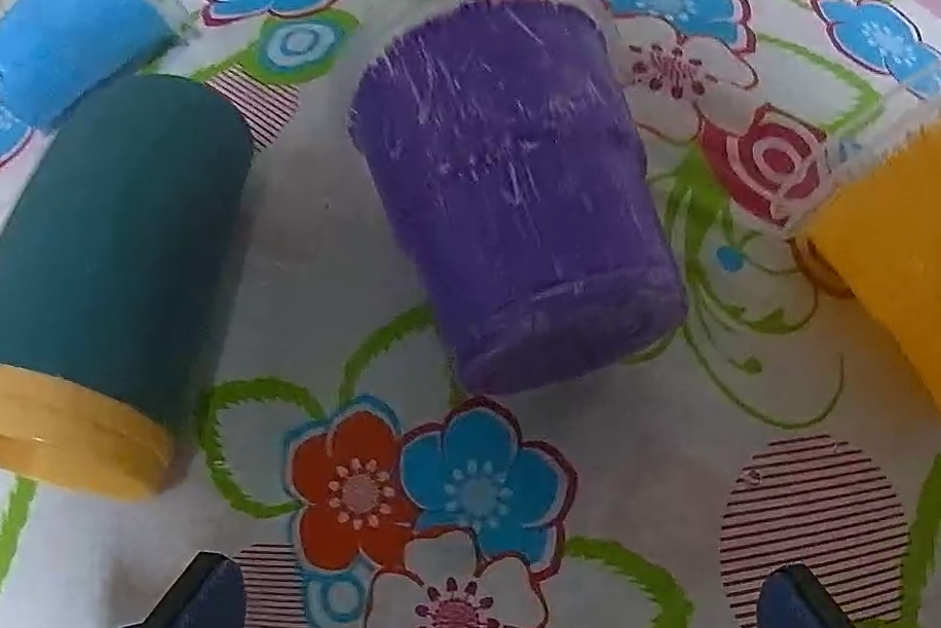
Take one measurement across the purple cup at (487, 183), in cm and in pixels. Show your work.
Actual size ≈ 5.6 cm
Endpoints: (386, 212), (640, 141)
Size in pixels = √((640 − 386)² + (212 − 141)²) = 264 px
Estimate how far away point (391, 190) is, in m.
0.131
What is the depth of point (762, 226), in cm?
17.8
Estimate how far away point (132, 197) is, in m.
0.129
